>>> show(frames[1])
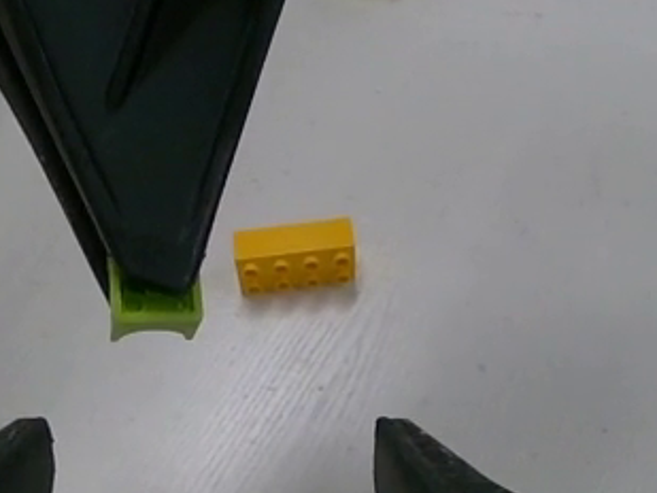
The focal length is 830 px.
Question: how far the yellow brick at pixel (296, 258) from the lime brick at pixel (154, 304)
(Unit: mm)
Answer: 290

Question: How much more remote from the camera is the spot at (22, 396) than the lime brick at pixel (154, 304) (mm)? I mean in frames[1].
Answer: 271

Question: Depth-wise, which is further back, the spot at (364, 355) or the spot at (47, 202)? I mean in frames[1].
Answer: spot at (47, 202)

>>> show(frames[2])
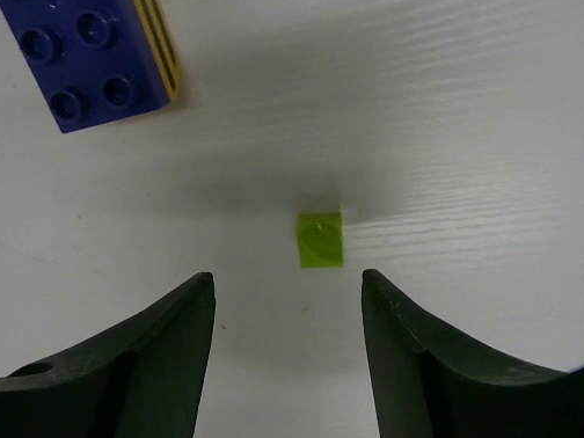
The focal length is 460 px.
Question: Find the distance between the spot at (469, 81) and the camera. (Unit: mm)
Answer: 142

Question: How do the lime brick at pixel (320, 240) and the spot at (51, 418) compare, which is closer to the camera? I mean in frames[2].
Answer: spot at (51, 418)

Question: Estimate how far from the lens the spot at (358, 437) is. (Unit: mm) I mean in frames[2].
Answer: 224

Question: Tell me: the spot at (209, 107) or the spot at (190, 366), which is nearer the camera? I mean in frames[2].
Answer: spot at (190, 366)

